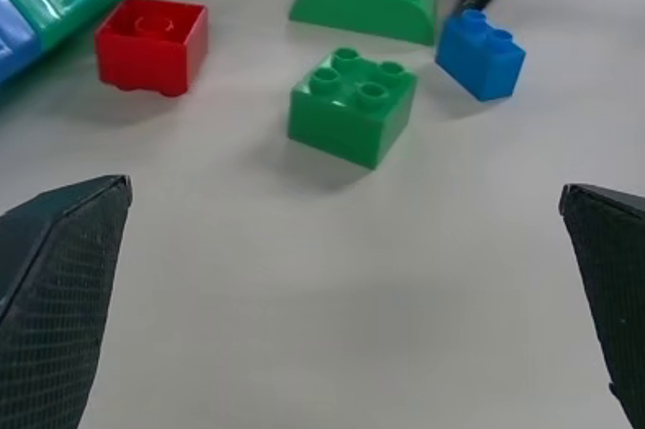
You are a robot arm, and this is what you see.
- Does the green block at pixel (352,105) appear to the left or to the right of the small blue block at pixel (478,53) in the frame?
- left
- The green block at pixel (352,105) doesn't move. Which way, right or left, does the red block at pixel (151,45) need to travel in the image to reach it?
- right
- Is the small blue block at pixel (478,53) thinner than 10 millimetres across?
- no
